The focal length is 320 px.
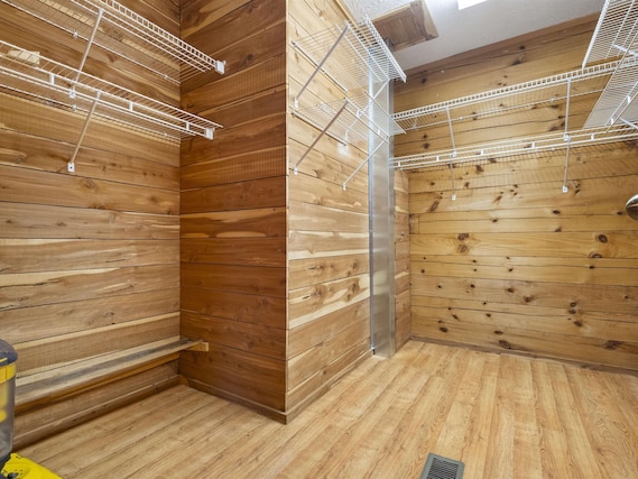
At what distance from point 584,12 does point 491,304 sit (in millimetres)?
2042

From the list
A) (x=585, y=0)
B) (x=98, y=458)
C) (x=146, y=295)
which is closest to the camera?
(x=98, y=458)

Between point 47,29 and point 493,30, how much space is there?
2661 mm

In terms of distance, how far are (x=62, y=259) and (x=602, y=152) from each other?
311 cm

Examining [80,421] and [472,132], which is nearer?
[80,421]

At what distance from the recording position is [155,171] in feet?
5.80

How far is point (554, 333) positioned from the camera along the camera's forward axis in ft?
7.43

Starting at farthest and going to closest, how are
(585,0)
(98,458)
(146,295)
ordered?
(585,0) → (146,295) → (98,458)

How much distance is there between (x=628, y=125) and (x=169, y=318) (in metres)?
2.80

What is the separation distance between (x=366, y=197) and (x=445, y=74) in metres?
1.30

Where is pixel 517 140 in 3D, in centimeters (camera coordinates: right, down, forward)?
(143, -71, 237)

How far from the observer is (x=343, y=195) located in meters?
2.03

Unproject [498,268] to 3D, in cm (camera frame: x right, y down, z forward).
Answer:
(134, 22, 245)

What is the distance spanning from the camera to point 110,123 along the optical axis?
1565 millimetres

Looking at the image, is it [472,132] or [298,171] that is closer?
[298,171]

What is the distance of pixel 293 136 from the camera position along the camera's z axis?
61.3 inches

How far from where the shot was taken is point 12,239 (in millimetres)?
1241

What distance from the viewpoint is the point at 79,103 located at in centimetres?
141

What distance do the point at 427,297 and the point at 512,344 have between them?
67cm

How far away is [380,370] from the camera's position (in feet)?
6.87

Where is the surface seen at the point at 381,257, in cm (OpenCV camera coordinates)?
(46, 13, 236)

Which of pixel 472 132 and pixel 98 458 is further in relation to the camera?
pixel 472 132

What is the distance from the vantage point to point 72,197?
4.67 ft
